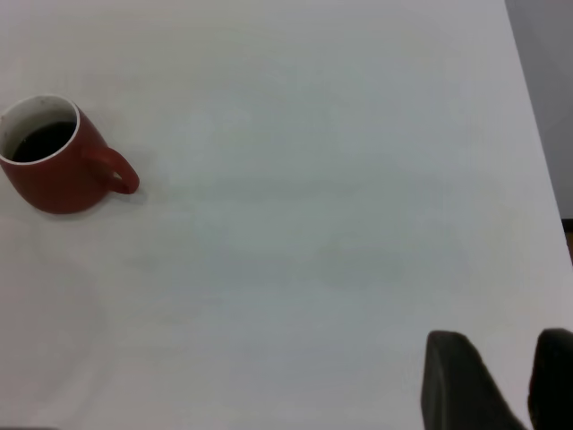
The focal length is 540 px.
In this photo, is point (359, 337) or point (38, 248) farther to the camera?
point (38, 248)

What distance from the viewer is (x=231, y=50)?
664mm

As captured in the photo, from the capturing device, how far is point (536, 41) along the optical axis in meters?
0.822

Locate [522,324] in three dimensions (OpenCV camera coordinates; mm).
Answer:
(212, 92, 483)

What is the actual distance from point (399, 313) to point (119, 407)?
0.253m

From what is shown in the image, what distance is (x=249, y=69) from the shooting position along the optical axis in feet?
2.124

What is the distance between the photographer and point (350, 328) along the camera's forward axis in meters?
0.485

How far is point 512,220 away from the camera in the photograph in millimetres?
536

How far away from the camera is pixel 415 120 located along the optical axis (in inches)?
23.71

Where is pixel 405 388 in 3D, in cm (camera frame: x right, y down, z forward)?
(10.3, 14.1, 45.8)

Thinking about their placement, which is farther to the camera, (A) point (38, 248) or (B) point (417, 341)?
(A) point (38, 248)

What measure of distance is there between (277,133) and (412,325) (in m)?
0.251

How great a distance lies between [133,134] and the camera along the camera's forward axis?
602 millimetres

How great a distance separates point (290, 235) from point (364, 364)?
0.464 ft

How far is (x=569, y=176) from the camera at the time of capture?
112.1 cm

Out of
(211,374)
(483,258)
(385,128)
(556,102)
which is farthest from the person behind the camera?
(556,102)

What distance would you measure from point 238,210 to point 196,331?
13.1cm

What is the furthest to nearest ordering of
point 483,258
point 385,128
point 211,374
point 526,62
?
1. point 526,62
2. point 385,128
3. point 483,258
4. point 211,374

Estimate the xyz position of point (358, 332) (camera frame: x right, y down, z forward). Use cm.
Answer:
(6.8, 10.0, 48.3)

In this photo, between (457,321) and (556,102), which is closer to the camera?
(457,321)

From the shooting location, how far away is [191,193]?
0.562m

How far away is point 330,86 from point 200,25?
190mm

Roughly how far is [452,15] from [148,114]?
0.393m
